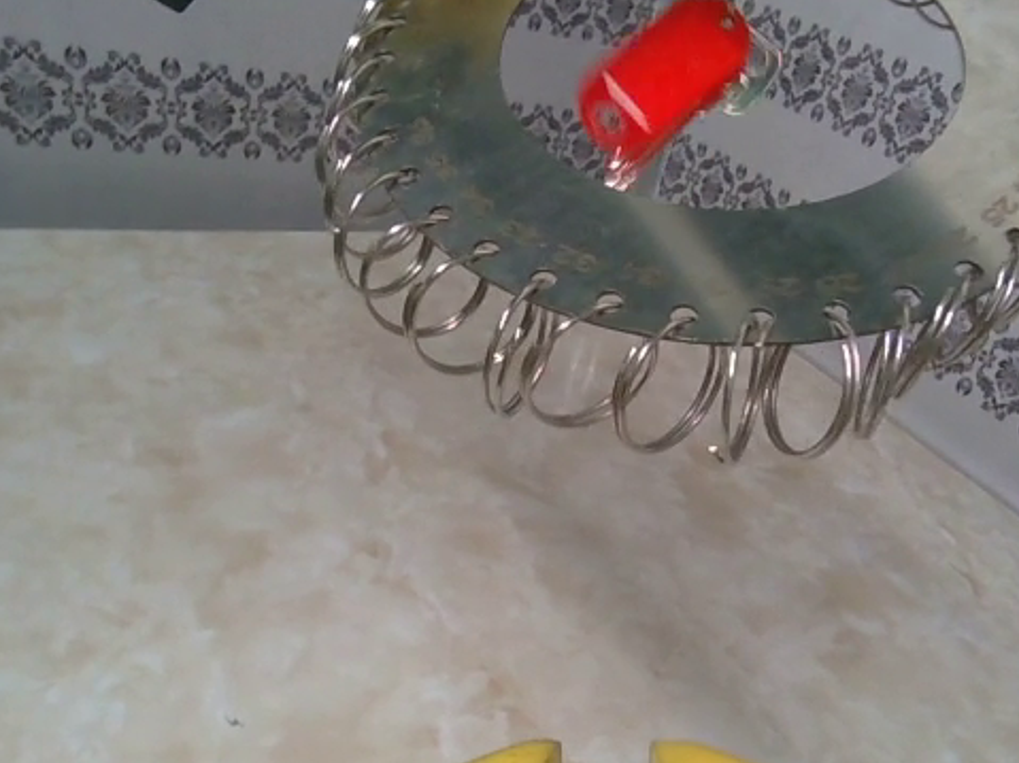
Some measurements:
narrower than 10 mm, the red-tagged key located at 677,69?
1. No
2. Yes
1. No
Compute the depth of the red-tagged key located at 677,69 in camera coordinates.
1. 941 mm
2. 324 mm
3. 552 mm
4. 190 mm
4. 190 mm
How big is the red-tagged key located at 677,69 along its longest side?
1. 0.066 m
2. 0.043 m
2. 0.043 m
